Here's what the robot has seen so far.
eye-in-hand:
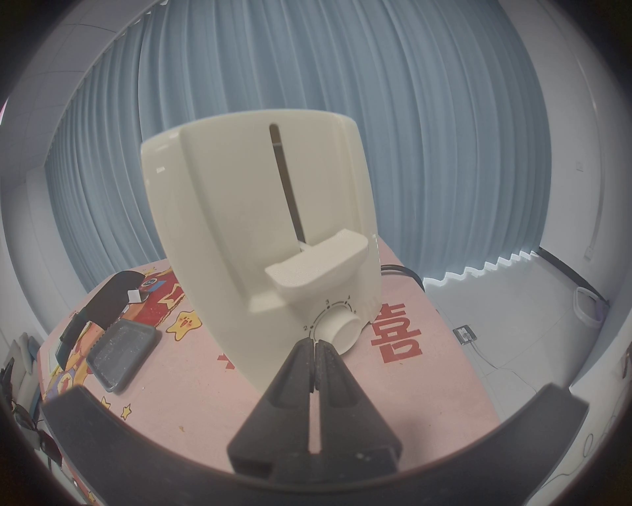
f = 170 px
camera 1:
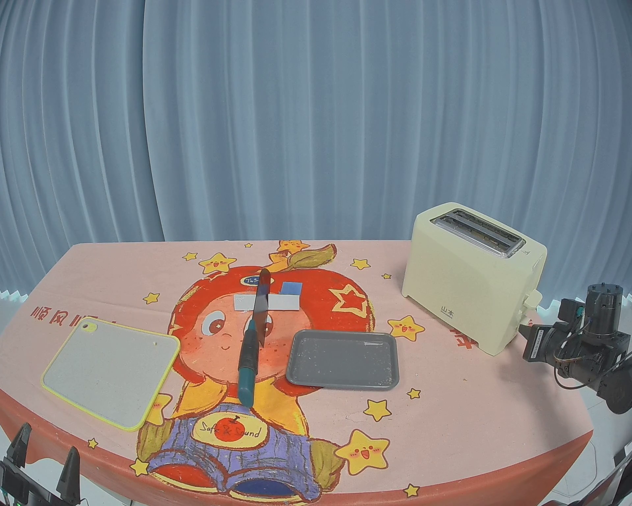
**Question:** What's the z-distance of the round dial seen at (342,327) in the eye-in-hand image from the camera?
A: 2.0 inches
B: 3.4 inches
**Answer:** B

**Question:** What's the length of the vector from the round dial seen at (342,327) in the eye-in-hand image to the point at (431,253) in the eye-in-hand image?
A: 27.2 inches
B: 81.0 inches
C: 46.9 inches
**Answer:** C

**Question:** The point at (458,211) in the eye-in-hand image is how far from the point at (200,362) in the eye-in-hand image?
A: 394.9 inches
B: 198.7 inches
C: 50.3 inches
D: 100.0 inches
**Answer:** C

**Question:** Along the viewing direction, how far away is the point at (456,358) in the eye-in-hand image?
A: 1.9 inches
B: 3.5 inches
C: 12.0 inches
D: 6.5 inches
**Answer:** B

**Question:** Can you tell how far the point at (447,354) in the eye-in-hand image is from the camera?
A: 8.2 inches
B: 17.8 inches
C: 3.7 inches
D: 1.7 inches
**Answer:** C

